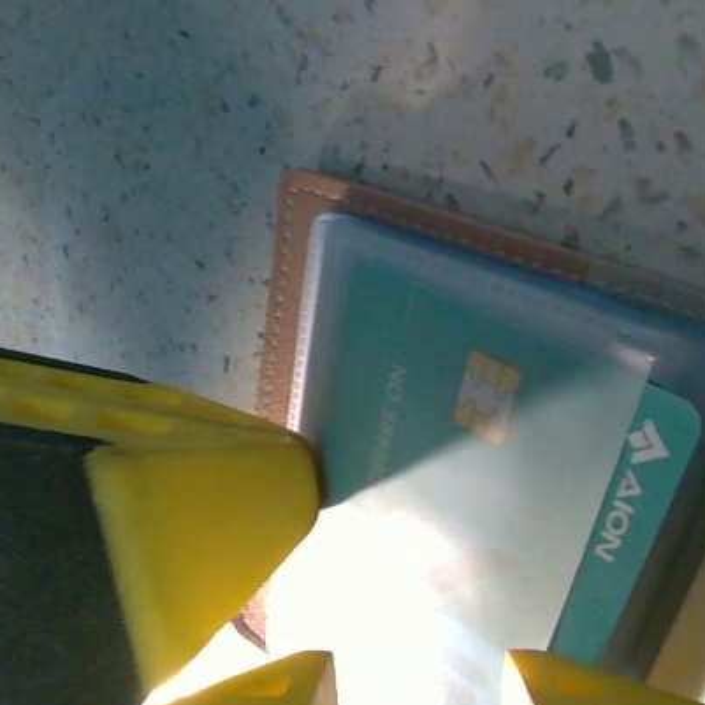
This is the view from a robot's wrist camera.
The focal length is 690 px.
The teal credit card at pixel (661, 438) within 0.73 inches of the fingers' ends? (Y/N)
N.
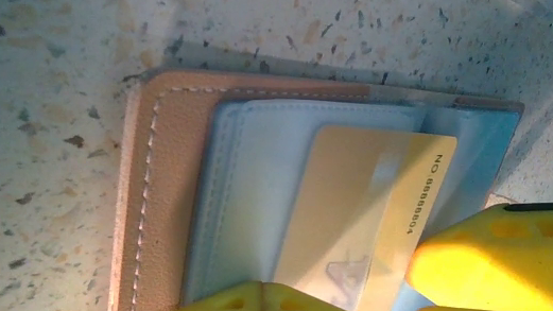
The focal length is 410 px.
The tan-yellow card within 0.7 inches of the fingers' ends? (Y/N)
N.
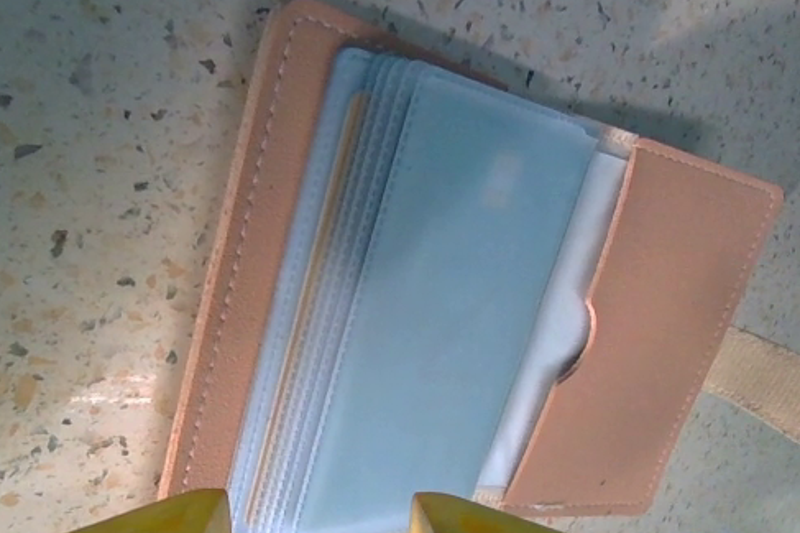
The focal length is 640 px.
The card holder at pixel (669, 275) within 2 inches of the fingers' ends? (Y/N)
N.
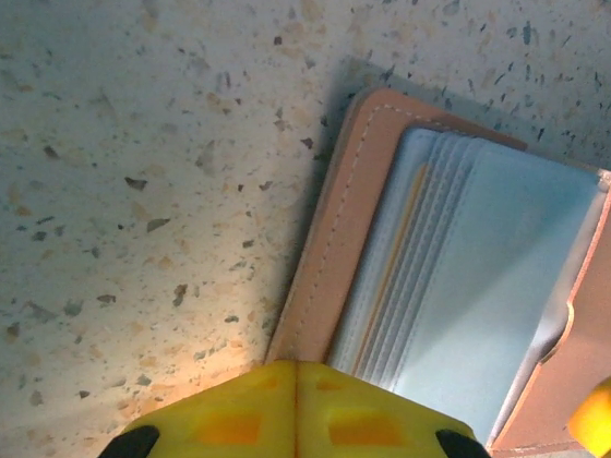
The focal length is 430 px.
The tan-brown leather card holder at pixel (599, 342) within 4 inches of the fingers' ends? (Y/N)
N.
